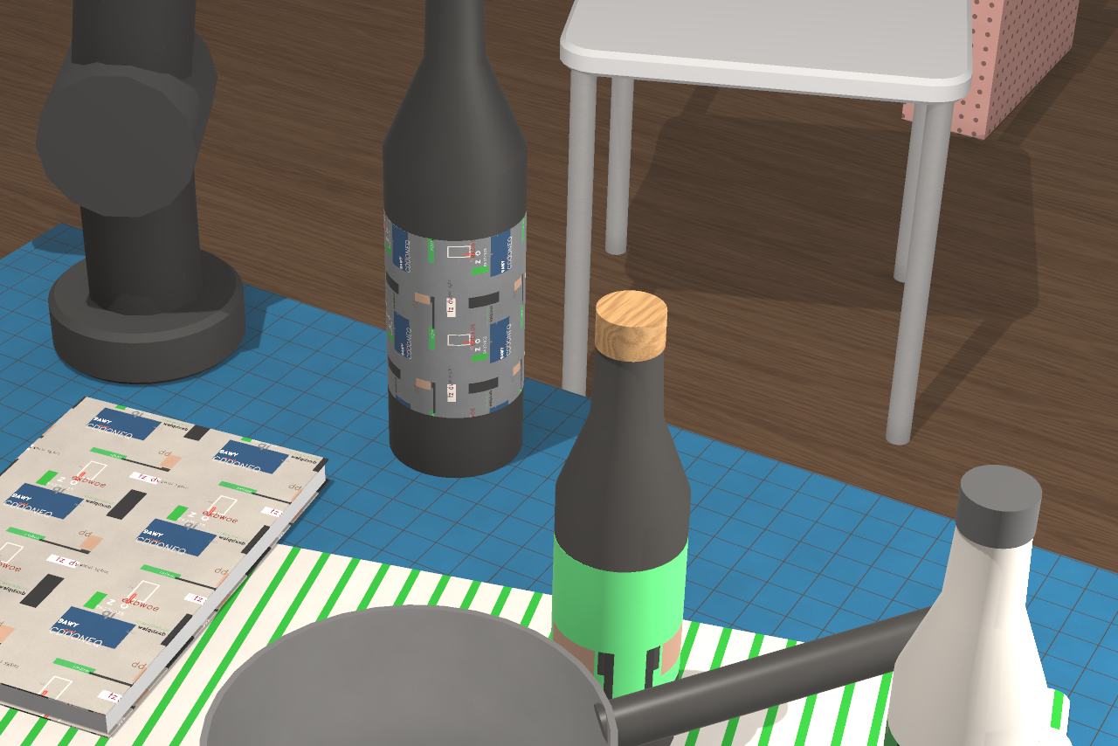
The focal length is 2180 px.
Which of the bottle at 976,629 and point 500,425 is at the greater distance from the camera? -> point 500,425
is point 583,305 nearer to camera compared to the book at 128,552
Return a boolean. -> false
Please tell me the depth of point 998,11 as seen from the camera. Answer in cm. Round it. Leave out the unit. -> 308
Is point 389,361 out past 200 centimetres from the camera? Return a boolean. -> false
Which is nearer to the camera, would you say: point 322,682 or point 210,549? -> point 322,682
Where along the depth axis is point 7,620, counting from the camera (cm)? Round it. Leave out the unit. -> 107
